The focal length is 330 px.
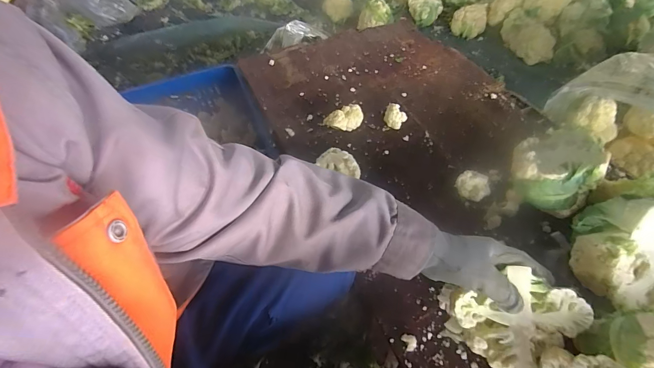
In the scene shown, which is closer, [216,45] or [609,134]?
[609,134]

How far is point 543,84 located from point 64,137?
1373mm

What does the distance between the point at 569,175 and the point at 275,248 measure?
407 millimetres

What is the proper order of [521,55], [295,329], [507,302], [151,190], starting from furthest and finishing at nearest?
[521,55]
[295,329]
[507,302]
[151,190]

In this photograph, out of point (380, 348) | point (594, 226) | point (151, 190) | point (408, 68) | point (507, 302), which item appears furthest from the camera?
point (408, 68)

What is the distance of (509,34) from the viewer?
1298 millimetres

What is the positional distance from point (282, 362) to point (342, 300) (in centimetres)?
17.7

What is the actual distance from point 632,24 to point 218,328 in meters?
1.559

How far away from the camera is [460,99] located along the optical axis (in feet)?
2.353

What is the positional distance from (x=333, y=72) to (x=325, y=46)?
117 millimetres

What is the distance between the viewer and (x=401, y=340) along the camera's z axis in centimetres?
42.5

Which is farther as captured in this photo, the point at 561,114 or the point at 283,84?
the point at 283,84

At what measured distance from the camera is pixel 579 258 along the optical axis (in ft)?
1.404

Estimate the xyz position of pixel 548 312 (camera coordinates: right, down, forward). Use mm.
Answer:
(247, 143, 371)

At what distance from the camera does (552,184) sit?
46.0 cm

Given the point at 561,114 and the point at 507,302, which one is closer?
the point at 507,302

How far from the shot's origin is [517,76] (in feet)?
3.950

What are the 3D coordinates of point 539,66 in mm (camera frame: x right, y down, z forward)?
(777, -428, 1219)

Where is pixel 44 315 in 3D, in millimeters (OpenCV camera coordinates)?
(-129, 60, 152)

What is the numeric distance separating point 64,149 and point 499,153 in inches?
24.78

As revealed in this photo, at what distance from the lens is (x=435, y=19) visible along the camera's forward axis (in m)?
1.462

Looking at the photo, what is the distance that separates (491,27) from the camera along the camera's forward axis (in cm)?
135.4

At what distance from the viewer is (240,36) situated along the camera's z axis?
63.69 inches
